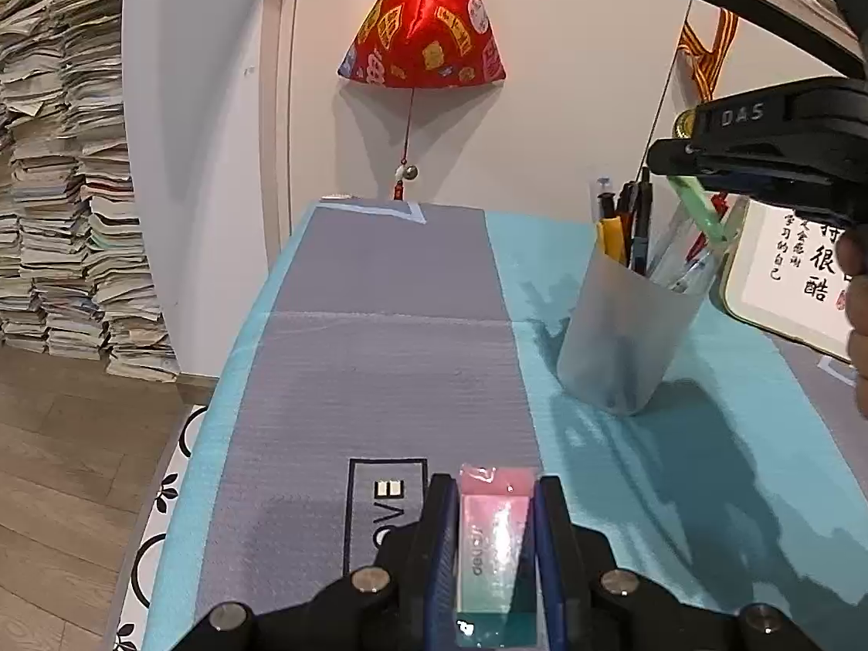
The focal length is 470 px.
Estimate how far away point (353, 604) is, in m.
0.07
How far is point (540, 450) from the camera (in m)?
0.26
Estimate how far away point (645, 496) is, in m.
0.25
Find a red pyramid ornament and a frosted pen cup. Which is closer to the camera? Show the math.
Red pyramid ornament: pixel (428, 35), depth: about 37.5 cm
Frosted pen cup: pixel (629, 324), depth: about 24.6 cm
Compare the depths: 24.6 < 37.5
Closer: frosted pen cup
